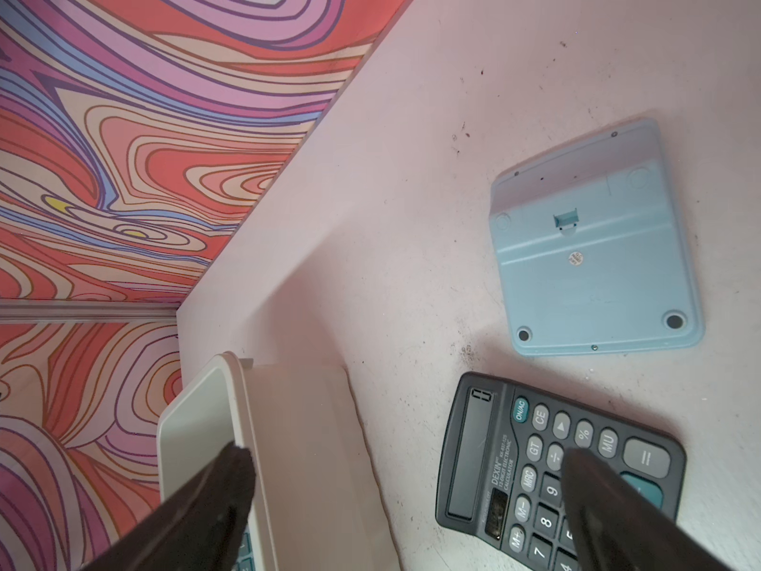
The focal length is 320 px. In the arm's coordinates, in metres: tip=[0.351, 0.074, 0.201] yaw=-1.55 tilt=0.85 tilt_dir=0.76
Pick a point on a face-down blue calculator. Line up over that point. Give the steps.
Face-down blue calculator: at (599, 246)
Spot straight below the gripper: (567, 384)
Gap right in the picture ≈ 0.030 m
Gap up in the picture ≈ 0.091 m
Picture right, in the arm's axes = (cos(yaw), sin(yaw)) = (cos(-1.55), sin(-1.55)) = (0.021, -1.000)
Picture up, in the arm's axes = (-sin(yaw), cos(yaw)) = (1.000, 0.021)
Move = gap right × picture right + gap up × picture up = 0.030 × (0.021, -1.000) + 0.091 × (1.000, 0.021) = (0.092, -0.028) m
Goal = tip + move = (0.351, 0.074) + (0.092, -0.028) = (0.443, 0.046) m
Distance to move = √(0.092² + (-0.028)²) = 0.096 m
Already lined up (within 0.02 m)? 0.096 ≥ 0.02, so no
